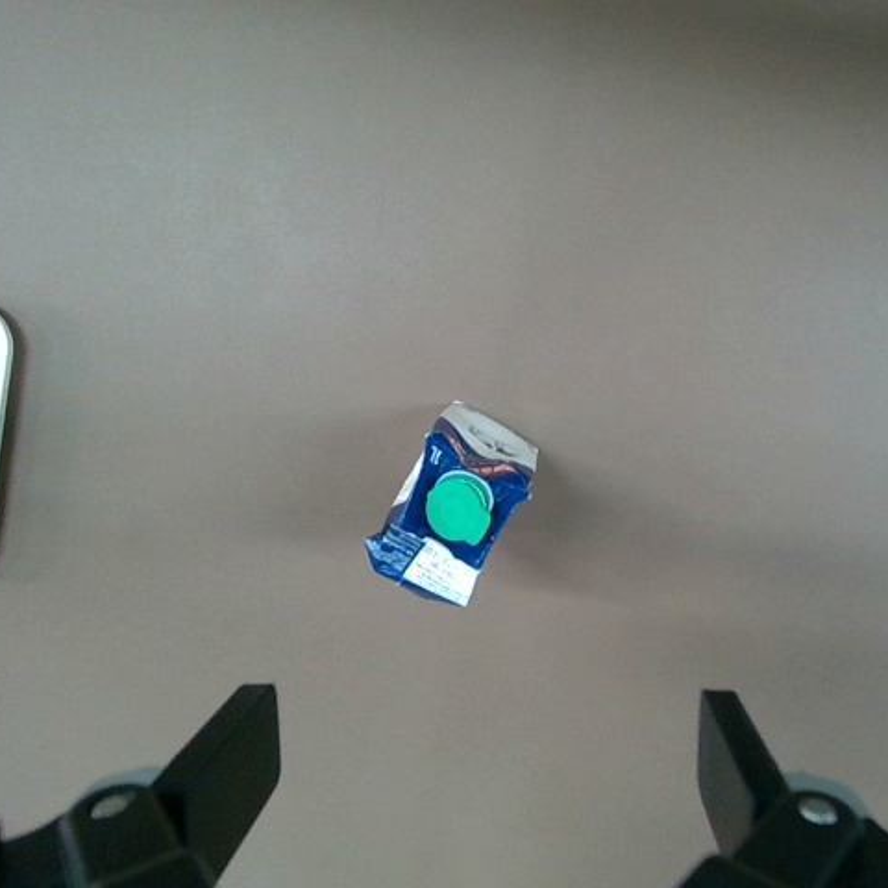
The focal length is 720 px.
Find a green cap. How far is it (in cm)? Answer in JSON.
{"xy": [461, 498], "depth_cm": 35.5}
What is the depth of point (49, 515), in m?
0.560
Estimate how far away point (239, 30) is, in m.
0.514
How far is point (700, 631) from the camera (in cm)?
56.6
